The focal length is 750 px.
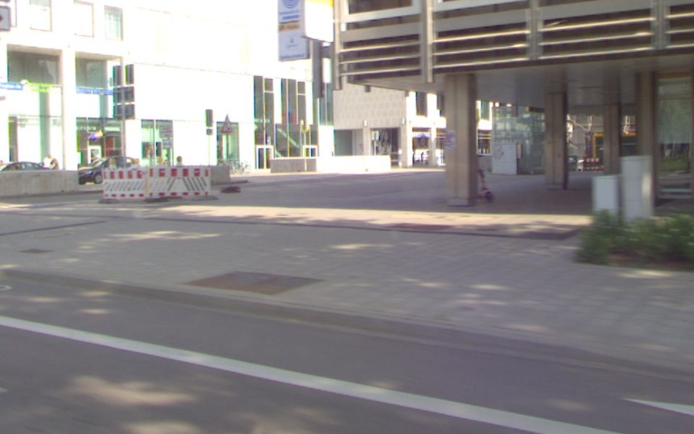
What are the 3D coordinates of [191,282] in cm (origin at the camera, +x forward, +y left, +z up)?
(915, 186, -75)

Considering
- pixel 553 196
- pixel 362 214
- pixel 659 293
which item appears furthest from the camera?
pixel 553 196

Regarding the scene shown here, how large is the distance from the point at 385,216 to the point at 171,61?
53.4m

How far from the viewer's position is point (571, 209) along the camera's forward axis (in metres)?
16.7

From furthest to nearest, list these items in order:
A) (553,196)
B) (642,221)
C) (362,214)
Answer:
(553,196) > (362,214) > (642,221)

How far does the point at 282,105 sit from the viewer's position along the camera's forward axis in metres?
77.4

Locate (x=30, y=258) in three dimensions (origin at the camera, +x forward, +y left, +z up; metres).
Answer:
(12.06, 4.97, -0.60)

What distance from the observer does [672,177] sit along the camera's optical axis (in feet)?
70.2

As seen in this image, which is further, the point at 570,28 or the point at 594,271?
the point at 570,28

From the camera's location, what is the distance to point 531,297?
25.8 ft

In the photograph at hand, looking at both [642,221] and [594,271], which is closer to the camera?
[594,271]

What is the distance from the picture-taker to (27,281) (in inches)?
401

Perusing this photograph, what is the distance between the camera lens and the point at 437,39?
1733 centimetres

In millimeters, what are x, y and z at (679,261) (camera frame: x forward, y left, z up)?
(9622, -4300, -548)

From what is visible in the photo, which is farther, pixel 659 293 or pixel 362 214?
pixel 362 214

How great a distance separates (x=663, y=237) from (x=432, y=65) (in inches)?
319

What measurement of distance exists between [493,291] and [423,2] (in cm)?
1000

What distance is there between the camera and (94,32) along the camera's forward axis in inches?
2205

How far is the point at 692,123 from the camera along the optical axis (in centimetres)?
1762

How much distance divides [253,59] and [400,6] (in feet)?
189

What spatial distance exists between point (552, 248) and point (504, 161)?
3548cm

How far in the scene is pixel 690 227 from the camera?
31.0 feet

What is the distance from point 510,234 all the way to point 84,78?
52832 millimetres
